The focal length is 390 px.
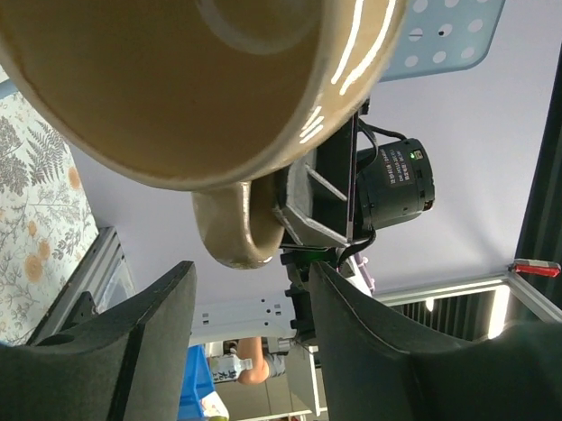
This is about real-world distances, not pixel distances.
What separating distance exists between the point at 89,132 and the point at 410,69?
619 millimetres

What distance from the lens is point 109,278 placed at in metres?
0.757

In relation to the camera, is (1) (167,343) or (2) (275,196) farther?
(2) (275,196)

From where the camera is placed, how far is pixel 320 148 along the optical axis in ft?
0.656

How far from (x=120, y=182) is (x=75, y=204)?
0.135 meters

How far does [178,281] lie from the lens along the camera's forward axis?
11.3 centimetres

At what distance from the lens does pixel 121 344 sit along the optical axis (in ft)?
0.219

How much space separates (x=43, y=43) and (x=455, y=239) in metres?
0.973

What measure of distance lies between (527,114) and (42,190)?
36.40 inches

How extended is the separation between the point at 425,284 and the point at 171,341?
98.2 centimetres

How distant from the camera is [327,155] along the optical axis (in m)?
0.200

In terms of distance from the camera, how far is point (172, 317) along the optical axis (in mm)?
103

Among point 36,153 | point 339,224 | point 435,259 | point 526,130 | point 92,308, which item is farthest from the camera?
point 435,259

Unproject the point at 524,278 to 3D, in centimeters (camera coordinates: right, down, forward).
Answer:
(65.3, 18.2, 106.9)

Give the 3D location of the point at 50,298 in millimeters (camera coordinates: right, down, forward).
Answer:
(-332, 127, 535)

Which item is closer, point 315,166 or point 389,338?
point 389,338

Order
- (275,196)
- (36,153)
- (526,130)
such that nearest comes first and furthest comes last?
(275,196) → (36,153) → (526,130)

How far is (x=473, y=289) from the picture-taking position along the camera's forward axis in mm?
996

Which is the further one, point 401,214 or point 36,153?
point 36,153

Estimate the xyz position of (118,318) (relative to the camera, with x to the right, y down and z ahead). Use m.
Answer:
(-0.037, 0.024, 0.085)

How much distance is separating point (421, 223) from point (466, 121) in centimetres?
23.9

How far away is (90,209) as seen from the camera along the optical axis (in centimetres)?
77.7

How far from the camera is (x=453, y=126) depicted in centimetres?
82.2
